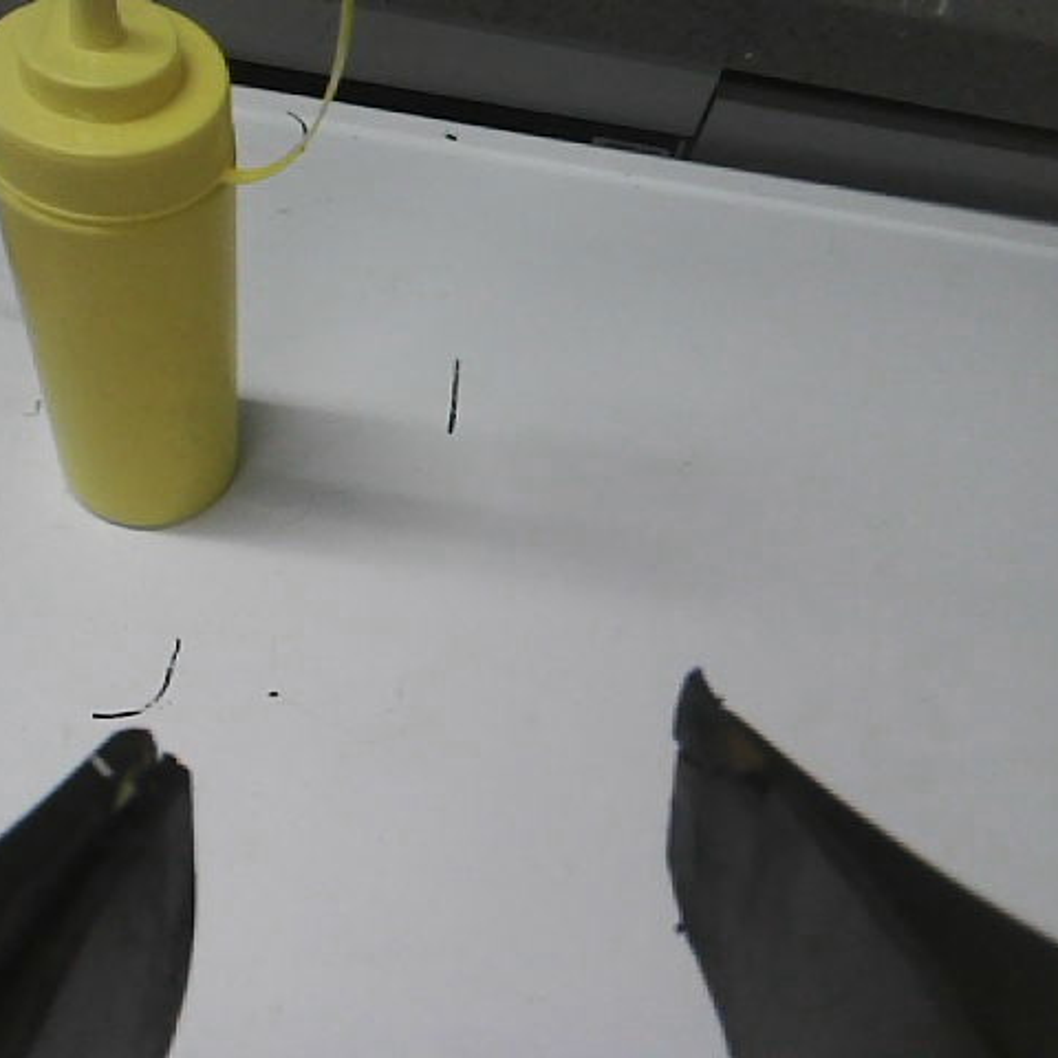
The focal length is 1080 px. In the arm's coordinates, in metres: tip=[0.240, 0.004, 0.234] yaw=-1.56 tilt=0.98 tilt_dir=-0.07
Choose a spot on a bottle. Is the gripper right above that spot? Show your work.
Bottle: pixel (126, 274)
Spot straight below the gripper: below the picture
Offset right in the picture ≈ -0.064 m
Offset up in the picture ≈ 0.167 m
Picture right, in the arm's axes = (cos(yaw), sin(yaw)) = (cos(-1.56), sin(-1.56)) = (0.011, -1.000)
Picture up, in the arm's axes = (-sin(yaw), cos(yaw)) = (1.000, 0.011)
Move = offset right * picture right + offset up * picture up = -0.064 * (0.011, -1.000) + 0.167 * (1.000, 0.011) = (0.166, 0.066) m
Target = tip + move = (0.240, 0.004) + (0.166, 0.066) = (0.406, 0.070) m
Length of the move = sqrt(0.166^2 + 0.066^2) = 0.179 m
Lined up (within 0.02 m)? 0.179 >= 0.02, so no
